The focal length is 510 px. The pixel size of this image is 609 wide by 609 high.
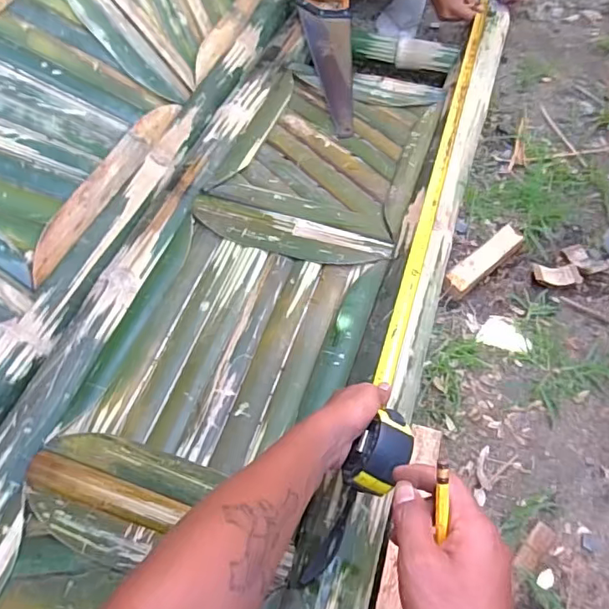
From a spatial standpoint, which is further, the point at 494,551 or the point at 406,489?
the point at 406,489

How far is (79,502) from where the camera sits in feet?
2.067

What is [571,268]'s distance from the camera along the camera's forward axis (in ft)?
3.034

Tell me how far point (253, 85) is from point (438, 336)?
0.644 metres

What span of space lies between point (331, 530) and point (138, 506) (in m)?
0.235

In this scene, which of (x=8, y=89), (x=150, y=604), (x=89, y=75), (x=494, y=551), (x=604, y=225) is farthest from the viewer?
(x=604, y=225)

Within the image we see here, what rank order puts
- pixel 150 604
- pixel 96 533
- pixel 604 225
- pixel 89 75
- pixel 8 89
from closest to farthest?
1. pixel 150 604
2. pixel 96 533
3. pixel 8 89
4. pixel 89 75
5. pixel 604 225

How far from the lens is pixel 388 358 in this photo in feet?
1.997

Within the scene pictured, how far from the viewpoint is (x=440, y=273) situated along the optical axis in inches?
32.42

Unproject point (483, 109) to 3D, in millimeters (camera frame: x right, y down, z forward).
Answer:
(363, -398, 1047)

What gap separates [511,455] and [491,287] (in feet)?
1.022

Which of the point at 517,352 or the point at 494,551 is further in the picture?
the point at 517,352

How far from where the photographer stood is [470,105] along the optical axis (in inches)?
39.87

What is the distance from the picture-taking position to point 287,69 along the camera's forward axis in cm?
109.8

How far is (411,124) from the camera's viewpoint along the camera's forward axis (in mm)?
1005

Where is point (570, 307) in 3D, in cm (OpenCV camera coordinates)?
(45.4, 0.5, 88.7)

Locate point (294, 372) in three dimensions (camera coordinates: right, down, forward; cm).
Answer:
(-1.5, 9.6, 72.4)

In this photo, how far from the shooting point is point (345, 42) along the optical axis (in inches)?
44.22

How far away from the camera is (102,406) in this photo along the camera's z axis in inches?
27.85

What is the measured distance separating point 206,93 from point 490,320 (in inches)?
28.91

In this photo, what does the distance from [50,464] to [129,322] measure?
0.222 m

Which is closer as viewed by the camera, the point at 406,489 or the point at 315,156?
the point at 406,489

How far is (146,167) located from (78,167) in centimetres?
12.2
